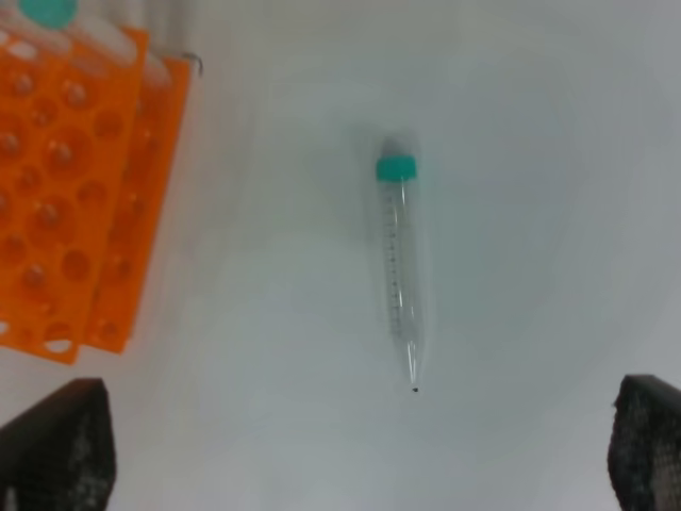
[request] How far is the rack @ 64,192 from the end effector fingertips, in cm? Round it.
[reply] Estimated at 26 cm.
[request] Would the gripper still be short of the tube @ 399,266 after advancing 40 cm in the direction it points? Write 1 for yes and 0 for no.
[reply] 0
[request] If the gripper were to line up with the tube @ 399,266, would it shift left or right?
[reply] The tube @ 399,266? right.
